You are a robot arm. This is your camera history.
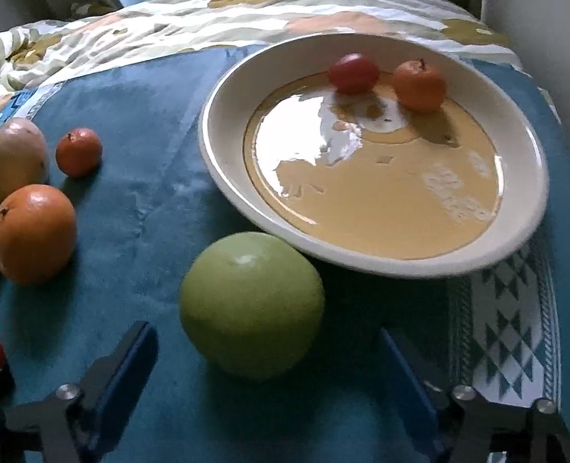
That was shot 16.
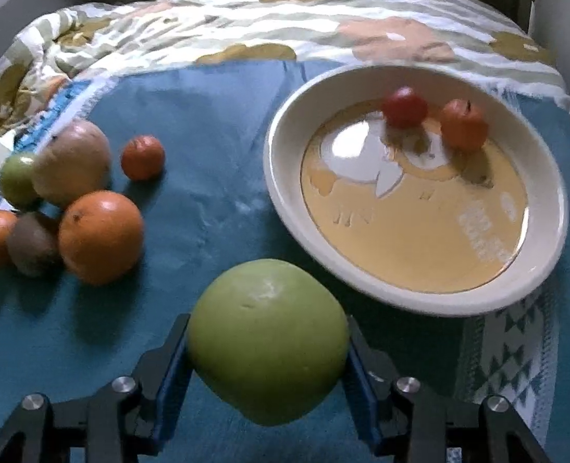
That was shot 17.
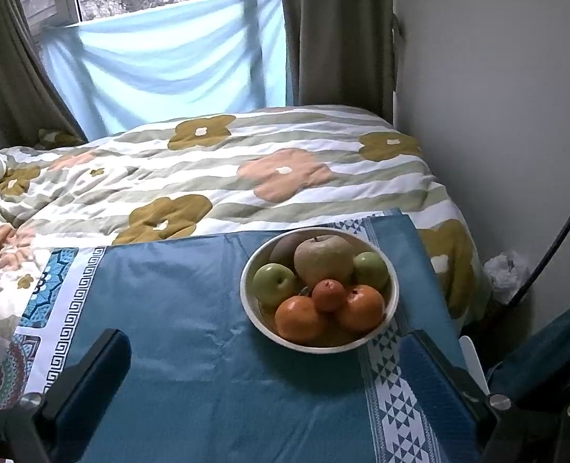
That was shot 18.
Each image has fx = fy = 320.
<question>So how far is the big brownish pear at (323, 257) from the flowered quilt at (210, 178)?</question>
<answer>699 millimetres</answer>
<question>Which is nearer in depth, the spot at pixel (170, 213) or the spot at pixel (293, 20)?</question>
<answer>the spot at pixel (170, 213)</answer>
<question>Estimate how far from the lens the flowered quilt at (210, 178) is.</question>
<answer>976 millimetres</answer>
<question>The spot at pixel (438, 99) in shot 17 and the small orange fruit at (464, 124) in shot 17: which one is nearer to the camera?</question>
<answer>the small orange fruit at (464, 124) in shot 17</answer>
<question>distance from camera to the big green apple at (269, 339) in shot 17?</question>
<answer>80 millimetres</answer>
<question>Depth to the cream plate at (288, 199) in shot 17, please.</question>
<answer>174 millimetres</answer>
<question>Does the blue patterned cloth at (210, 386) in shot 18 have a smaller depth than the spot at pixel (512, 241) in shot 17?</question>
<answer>no</answer>
